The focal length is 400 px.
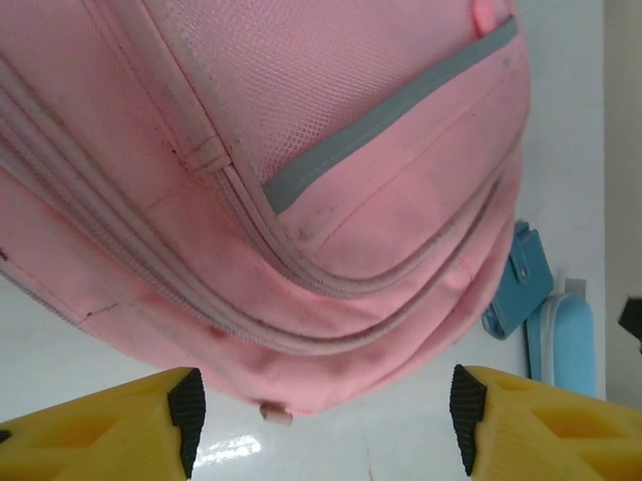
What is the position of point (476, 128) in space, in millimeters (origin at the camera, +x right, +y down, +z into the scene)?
(79, -56, 200)

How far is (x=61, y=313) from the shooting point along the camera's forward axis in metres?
0.135

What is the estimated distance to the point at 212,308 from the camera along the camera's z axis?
5.01 inches

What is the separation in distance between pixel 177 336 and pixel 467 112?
6.63 inches

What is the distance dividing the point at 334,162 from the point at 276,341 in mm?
67

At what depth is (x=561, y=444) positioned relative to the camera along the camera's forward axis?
0.058 meters

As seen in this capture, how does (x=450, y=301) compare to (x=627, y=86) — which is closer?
(x=450, y=301)

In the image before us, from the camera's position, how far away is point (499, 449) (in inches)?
2.76

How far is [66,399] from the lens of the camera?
0.555ft

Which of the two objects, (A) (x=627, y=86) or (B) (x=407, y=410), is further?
(A) (x=627, y=86)

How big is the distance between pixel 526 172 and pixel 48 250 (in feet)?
1.392

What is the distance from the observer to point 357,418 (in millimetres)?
265

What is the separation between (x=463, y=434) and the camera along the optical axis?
0.285 feet

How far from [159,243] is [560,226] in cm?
47.2

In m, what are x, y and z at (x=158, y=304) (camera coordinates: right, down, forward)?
(-0.054, 0.022, 0.131)

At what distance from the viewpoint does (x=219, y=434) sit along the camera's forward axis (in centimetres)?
20.9

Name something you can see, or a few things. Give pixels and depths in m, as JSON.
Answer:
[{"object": "backpack", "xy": [351, 200], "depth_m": 0.149}]

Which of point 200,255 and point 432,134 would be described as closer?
point 200,255
